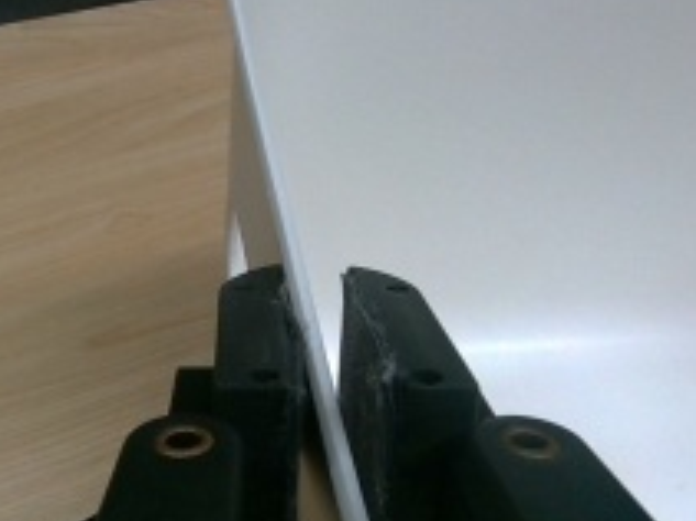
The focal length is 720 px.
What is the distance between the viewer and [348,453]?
79mm

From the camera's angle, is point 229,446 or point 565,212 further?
point 565,212

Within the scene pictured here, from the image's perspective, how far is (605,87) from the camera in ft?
0.769

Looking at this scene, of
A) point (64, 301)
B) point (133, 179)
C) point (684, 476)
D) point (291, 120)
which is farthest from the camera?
point (133, 179)

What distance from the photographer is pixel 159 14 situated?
0.443 meters

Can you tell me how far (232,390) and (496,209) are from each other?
0.186 m

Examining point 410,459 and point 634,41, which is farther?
point 634,41

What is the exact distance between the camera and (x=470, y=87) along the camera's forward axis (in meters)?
0.224

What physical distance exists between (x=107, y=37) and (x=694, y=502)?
36.9cm

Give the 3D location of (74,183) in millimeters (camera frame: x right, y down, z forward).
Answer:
(-125, -36, 317)

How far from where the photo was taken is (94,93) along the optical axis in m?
0.371

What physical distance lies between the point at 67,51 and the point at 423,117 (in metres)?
0.262

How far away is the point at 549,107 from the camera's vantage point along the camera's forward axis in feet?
0.768

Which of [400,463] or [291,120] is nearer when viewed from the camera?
[400,463]

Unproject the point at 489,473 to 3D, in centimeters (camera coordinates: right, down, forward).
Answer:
(1.3, 2.0, 6.9)

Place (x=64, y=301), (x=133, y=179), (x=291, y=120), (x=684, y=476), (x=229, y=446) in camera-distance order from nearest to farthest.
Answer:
(x=229, y=446) → (x=291, y=120) → (x=684, y=476) → (x=64, y=301) → (x=133, y=179)

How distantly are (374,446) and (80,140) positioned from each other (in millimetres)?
303

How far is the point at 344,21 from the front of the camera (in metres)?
0.200

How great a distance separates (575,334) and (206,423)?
22.9cm

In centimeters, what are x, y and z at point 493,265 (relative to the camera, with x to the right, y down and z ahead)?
(4.9, 0.2, 25.9)

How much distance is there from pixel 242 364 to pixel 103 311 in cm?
20.4

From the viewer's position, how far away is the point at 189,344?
262 millimetres

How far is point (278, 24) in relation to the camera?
0.631 feet
